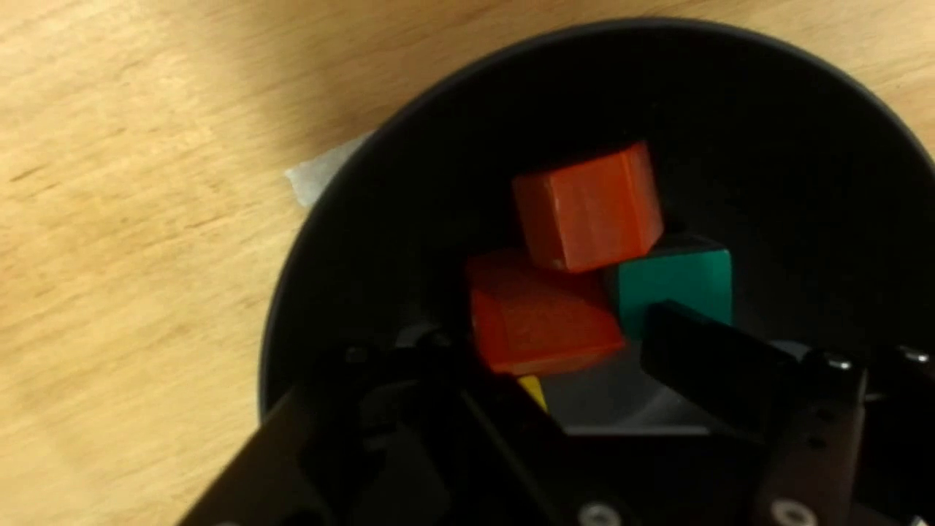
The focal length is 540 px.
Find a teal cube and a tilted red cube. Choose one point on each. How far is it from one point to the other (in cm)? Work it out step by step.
Teal cube: at (676, 280), depth: about 14.2 cm
Tilted red cube: at (592, 212), depth: about 13.4 cm
Offset in the image plane: about 3.0 cm
Depth offset = 14.2 - 13.4 = 0.8 cm
Total distance = sqrt(offset in the image plane^2 + depth offset^2) = sqrt(3.0^2 + 0.8^2) = 3.1 cm
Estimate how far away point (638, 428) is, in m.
0.192
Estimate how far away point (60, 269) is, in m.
0.173
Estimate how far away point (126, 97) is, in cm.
16.3
